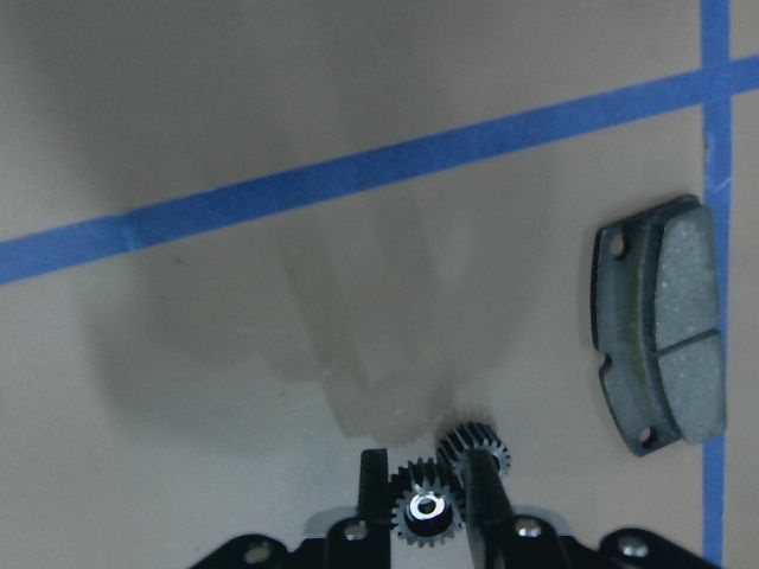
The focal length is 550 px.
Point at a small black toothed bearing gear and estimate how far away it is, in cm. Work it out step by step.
Position in the image: (425, 488)
Edge pixels: (424, 461), (429, 544)
Size in pixels = sqrt((429 - 424)^2 + (544 - 461)^2) = 83 px
Physical size: about 2.1 cm
Distance = focal length * physical size / size in pixels = 550 * 2.1 / 83 = 13.9 cm
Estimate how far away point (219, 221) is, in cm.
14.1
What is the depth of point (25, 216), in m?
0.129
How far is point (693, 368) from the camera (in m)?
0.181
